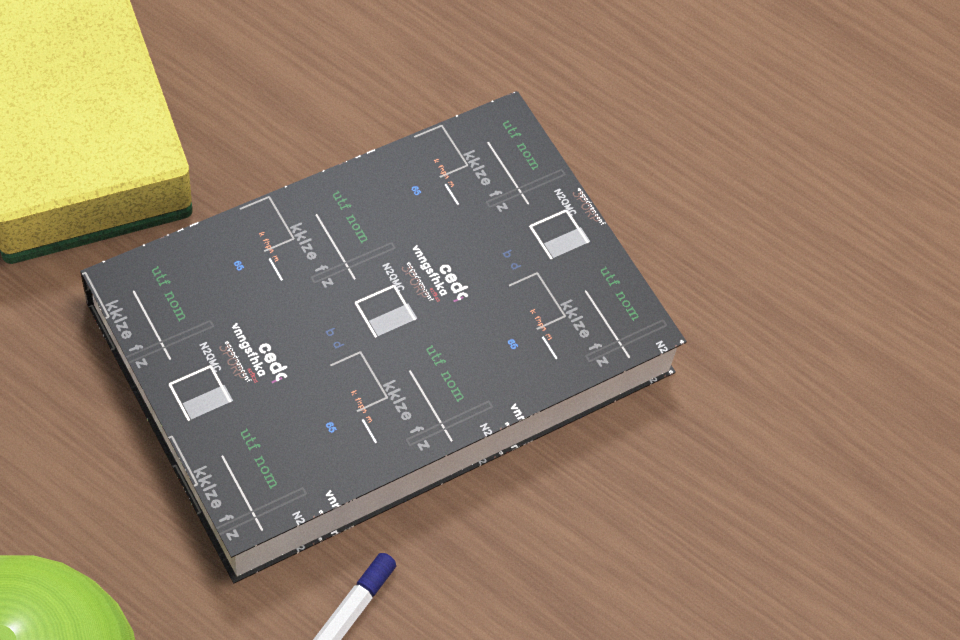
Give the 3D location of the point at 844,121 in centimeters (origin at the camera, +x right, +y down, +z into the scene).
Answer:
(14.4, -7.8, 75.8)

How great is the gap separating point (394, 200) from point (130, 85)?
10.5 cm

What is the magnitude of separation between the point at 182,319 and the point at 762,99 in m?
0.251

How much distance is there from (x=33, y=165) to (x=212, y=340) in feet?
0.304

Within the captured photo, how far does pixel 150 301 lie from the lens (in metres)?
0.666

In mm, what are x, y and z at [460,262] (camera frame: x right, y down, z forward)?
(-7, -20, 684)

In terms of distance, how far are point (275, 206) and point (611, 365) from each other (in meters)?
0.133

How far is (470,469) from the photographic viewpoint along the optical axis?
670 mm

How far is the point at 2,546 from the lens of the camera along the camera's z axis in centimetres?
64.3

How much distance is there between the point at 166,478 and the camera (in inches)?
25.98

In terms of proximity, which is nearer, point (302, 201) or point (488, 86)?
point (302, 201)

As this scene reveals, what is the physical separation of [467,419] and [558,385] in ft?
0.113

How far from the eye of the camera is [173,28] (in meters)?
0.753

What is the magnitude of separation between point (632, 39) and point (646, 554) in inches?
8.71

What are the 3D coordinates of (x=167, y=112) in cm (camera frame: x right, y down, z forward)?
(-11.3, -7.5, 69.7)

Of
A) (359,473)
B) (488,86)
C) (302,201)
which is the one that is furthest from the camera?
(488,86)

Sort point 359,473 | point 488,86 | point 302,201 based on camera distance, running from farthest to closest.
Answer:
point 488,86 > point 302,201 > point 359,473

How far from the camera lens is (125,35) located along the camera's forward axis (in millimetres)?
711

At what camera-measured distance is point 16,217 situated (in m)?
0.671

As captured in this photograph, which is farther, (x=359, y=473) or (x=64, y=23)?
(x=64, y=23)

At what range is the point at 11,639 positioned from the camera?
21.82 inches

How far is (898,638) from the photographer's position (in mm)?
653

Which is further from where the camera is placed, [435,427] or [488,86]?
[488,86]
